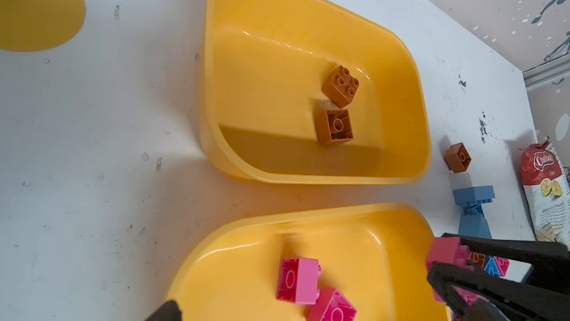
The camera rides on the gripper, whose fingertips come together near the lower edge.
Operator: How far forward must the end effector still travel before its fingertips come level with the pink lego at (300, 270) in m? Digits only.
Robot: 0.103
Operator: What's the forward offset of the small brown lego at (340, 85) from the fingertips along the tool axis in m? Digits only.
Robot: 0.252
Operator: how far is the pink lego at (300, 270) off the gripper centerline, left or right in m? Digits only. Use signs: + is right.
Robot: -0.018
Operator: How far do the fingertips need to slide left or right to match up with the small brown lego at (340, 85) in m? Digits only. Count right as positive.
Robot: +0.020
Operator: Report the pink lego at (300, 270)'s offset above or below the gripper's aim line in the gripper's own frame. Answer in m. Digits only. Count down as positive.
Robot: +0.098
